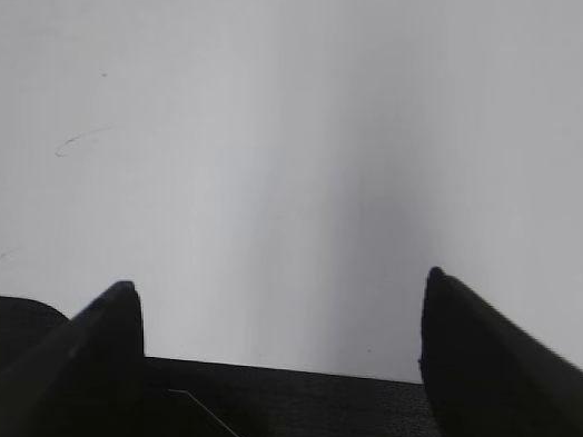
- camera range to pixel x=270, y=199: 31.7 cm
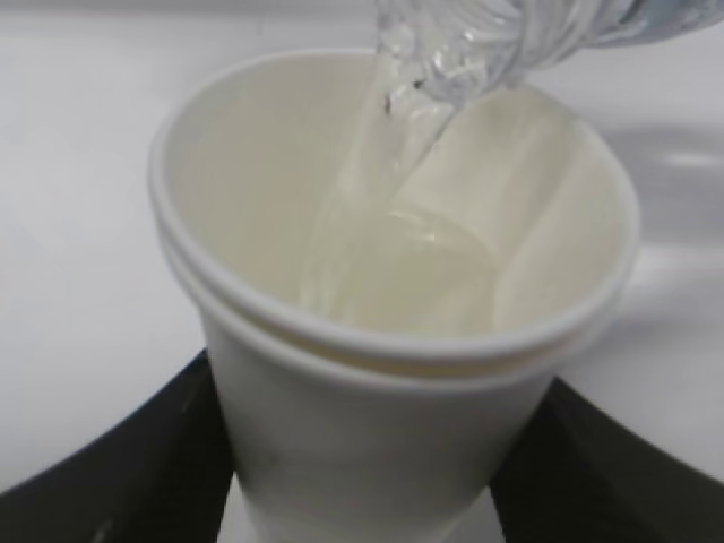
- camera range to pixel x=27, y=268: 20.0 cm
